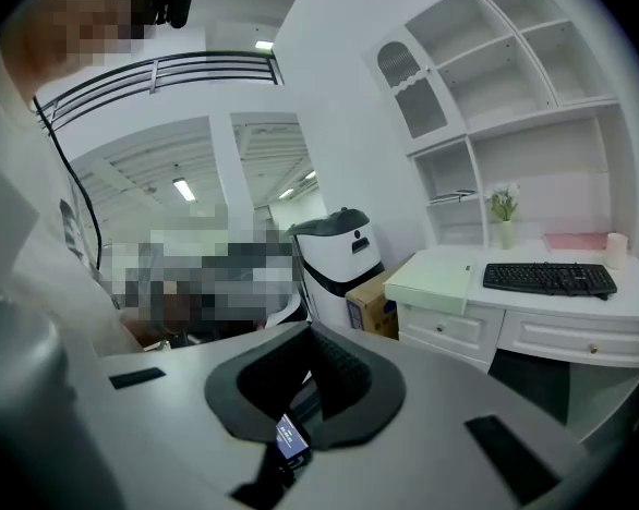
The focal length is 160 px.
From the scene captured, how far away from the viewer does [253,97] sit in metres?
1.264

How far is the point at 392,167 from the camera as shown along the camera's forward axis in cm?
100.5

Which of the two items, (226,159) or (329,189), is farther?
(329,189)

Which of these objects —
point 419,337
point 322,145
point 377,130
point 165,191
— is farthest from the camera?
point 165,191

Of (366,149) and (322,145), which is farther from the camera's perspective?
(322,145)

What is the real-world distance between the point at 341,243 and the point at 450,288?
2.115 feet

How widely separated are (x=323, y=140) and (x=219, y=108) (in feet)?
3.661

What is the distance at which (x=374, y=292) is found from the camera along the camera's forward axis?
765 mm

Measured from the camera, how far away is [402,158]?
911mm

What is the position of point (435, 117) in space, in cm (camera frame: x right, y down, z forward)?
(50.2, -57.2, 48.2)

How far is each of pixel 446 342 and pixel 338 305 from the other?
0.609 metres

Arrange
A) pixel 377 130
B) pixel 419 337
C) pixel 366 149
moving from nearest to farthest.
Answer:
pixel 419 337, pixel 377 130, pixel 366 149

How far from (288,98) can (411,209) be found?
6.210 feet

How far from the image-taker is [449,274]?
43.9 centimetres

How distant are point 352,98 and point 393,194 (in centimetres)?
84.0

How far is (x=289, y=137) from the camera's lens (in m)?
2.385

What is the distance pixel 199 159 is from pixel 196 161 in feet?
0.215

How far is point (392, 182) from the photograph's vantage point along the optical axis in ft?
3.452

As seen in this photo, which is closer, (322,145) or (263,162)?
(322,145)

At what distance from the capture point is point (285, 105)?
4.777 ft

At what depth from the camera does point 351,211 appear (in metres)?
1.036

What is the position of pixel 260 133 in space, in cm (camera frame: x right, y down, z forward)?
(-89.2, -184.3, 203.9)

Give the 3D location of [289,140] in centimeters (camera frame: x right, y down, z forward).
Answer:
(-50.7, -199.1, 244.5)
